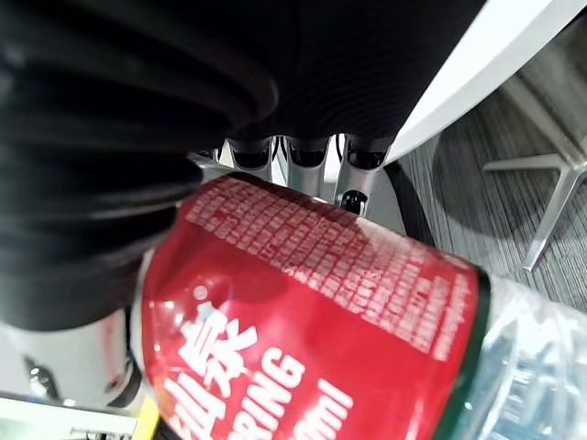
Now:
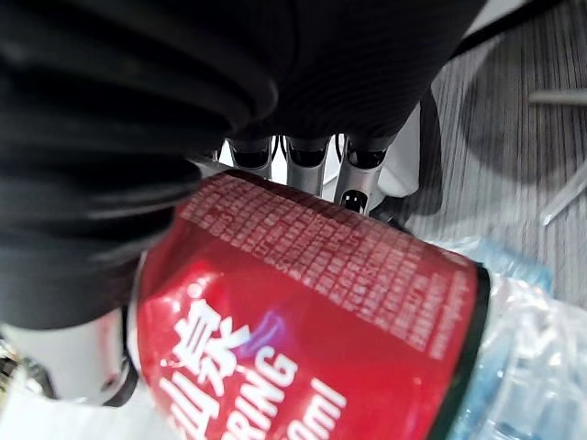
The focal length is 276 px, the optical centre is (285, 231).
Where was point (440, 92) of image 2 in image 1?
[411, 172]
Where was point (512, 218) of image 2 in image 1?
[502, 268]
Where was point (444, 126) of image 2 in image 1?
[426, 199]
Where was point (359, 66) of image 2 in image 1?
on the gripper
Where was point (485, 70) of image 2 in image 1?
[442, 148]
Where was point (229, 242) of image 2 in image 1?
moved
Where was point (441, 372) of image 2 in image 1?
moved
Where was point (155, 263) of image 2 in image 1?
moved
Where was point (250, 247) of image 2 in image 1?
moved
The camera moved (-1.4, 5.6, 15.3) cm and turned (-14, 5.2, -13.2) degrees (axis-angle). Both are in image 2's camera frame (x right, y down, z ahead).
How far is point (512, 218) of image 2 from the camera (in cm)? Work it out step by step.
In image 1: (502, 268)
Lens distortion: small
Corrected for the turn = (502, 268) rotated by (14, -5.2, 13.2) degrees = (455, 243)
Parallax in x = 455 - 512 = -57 px
Pixels from centre = 455 - 285 = 170 px
Depth = (focal length × move right - pixels from centre × move ahead) / parallax = (276 × (-1.4) - 170 × 15.3) / (-57) = (-386.4 - 2601) / (-57) = -2987.4 / (-57) = 52.4 cm
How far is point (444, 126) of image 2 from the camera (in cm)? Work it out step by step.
In image 1: (426, 199)
Lens distortion: small
Corrected for the turn = (426, 199) rotated by (14, -5.2, 13.2) degrees = (413, 162)
Parallax in y = 162 - 126 = 36 px
Pixels from centre = 162 - 231 = -69 px
Depth = (focal length × move down - pixels from centre × move ahead) / parallax = (276 × 5.6 - (-69) × 15.3) / 36 = (1545.6 - (-1055.7)) / 36 = 2601.3 / 36 = 72.3 cm
